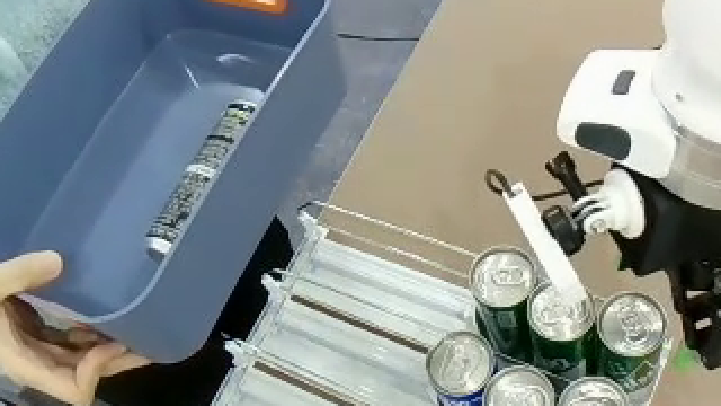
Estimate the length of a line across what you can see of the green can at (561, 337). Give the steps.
Actual size ≈ 4.5 cm
Endpoints: (532, 337), (593, 337)
Size in pixels = 593 − 532 = 61 px
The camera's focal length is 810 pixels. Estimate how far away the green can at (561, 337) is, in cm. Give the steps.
Depth = focal length × actual size / size in pixels = 810 × 4.5 / 61 = 59.8 cm
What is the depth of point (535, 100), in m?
0.841
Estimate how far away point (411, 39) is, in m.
2.149
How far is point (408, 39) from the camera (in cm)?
215.0
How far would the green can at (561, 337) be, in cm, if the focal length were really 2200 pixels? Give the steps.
Depth = focal length × actual size / size in pixels = 2200 × 4.5 / 61 = 162.3 cm
